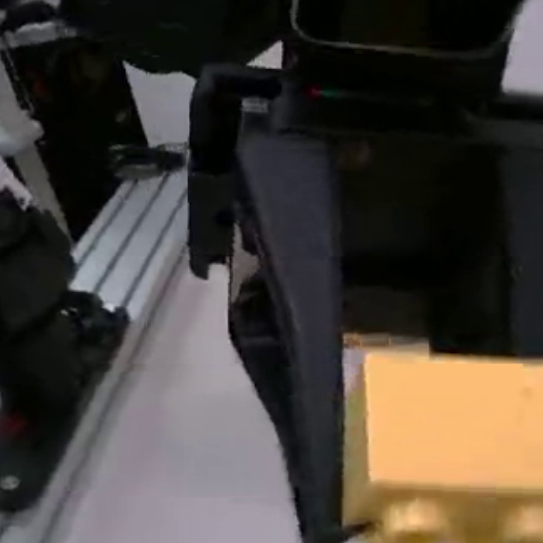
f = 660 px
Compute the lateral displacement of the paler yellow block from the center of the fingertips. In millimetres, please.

Right: 25 millimeters

